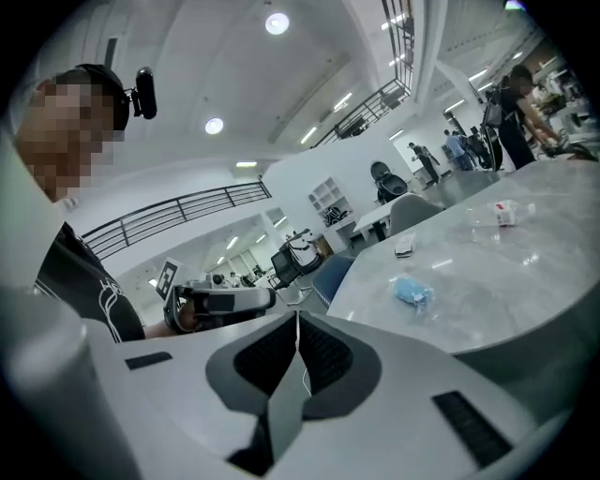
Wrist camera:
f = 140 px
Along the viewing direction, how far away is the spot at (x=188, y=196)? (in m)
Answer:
Around 3.16 meters.
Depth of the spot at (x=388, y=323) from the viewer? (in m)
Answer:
Around 0.26 meters.
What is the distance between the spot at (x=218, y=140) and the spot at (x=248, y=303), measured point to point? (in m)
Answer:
Around 6.50 meters.
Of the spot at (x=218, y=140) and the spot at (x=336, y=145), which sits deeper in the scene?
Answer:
The spot at (x=218, y=140).
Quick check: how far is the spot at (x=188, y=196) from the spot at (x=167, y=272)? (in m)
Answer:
Around 4.26 meters.
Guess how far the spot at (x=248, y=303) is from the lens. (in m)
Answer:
Around 0.15 meters.
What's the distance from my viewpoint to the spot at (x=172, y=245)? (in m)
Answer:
Around 2.54 meters.
